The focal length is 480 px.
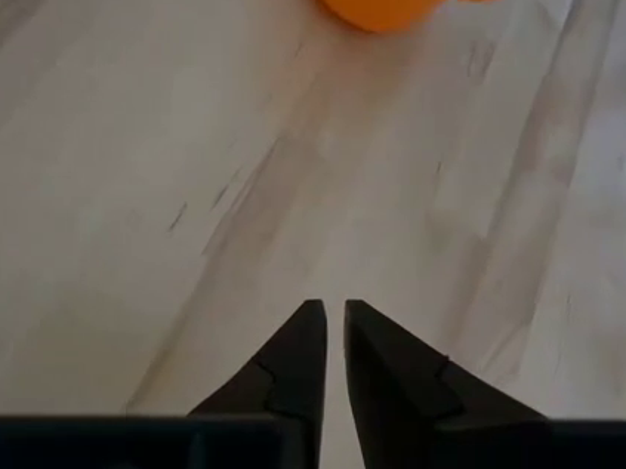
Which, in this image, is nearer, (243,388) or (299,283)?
(243,388)

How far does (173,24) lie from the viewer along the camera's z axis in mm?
216

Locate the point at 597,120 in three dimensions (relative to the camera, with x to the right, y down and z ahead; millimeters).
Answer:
(207, -83, 356)

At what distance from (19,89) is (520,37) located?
0.304 meters

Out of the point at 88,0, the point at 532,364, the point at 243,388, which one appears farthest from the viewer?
the point at 532,364

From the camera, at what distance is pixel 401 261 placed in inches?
9.94

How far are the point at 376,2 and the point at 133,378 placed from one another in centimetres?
20.9

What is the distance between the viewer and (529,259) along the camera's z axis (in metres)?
0.297

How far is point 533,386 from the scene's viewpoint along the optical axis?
281mm

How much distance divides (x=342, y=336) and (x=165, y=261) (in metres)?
0.090

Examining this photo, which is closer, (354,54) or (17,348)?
(17,348)

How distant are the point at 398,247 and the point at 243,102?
10.7 centimetres

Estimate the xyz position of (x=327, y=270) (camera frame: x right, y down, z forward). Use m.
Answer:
(0.007, 0.017, 0.231)

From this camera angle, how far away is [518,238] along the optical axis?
0.971 ft

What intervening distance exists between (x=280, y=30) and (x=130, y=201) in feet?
0.383

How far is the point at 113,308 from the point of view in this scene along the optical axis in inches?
7.23

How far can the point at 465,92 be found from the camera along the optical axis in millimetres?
296

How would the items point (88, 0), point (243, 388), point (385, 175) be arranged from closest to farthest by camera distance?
point (243, 388) → point (88, 0) → point (385, 175)

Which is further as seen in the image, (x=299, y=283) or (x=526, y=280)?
(x=526, y=280)

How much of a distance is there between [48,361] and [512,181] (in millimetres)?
270

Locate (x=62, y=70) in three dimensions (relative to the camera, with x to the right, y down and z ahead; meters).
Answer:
(-0.101, -0.066, 0.190)

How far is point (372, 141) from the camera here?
0.843 feet

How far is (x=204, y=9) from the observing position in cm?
22.4
